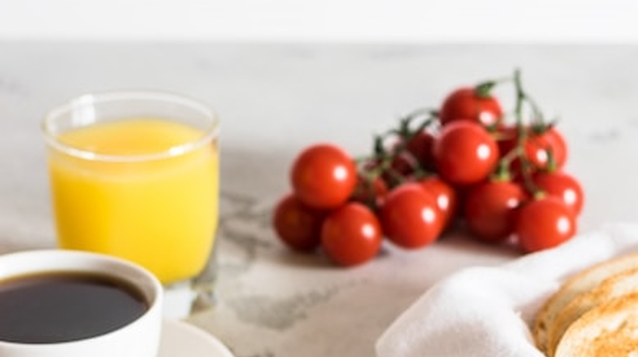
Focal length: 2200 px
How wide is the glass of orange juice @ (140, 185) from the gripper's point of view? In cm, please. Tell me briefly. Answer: The glass of orange juice @ (140, 185): about 9.1 cm.
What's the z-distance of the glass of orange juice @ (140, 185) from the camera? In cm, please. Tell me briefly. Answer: That's 106.7 cm.
